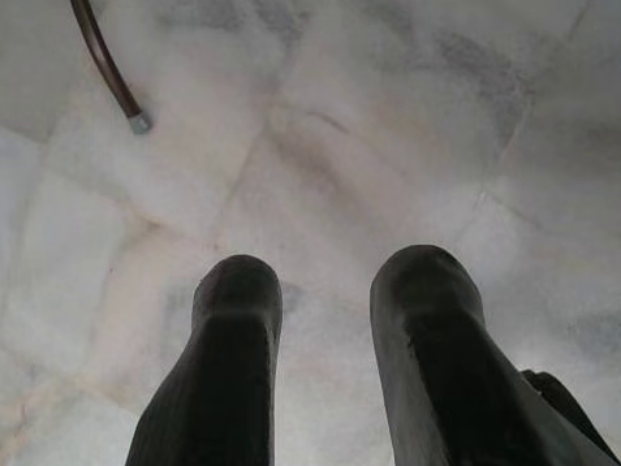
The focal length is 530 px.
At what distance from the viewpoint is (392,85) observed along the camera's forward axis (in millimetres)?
619

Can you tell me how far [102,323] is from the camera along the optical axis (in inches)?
26.48

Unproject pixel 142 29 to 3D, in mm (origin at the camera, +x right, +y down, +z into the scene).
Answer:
(-210, -253, 676)

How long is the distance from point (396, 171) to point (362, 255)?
4.02 inches

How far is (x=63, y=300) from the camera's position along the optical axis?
682mm

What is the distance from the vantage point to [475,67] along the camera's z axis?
605mm

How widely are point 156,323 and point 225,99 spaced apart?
286 mm

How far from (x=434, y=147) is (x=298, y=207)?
0.17 m

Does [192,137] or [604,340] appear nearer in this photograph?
[604,340]

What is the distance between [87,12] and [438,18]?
38.1 cm

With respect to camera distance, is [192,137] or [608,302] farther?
[192,137]

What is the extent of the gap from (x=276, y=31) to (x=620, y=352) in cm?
52.0

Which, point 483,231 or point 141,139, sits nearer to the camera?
point 483,231

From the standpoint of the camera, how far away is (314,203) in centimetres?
62.9

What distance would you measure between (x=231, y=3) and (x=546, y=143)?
396 mm

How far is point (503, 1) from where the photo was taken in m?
0.60

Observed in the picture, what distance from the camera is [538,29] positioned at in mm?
596

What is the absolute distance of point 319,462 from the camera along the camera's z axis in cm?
62.6

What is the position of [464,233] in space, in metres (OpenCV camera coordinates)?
(0.168, 0.001, 0.600)

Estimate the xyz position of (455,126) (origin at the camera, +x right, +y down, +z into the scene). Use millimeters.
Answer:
(158, -116, 606)

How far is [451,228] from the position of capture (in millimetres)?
602
